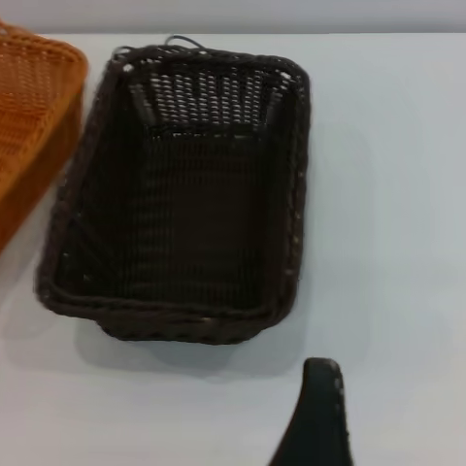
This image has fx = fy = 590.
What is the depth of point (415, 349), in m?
0.506
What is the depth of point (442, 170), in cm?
61.2
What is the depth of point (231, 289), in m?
0.531
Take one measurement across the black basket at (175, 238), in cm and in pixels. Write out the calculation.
Physical size ≈ 19.3 cm
Edges: (65, 182), (303, 210)
Apparent size = sqrt((303 - 65)^2 + (210 - 182)^2) = 240 px
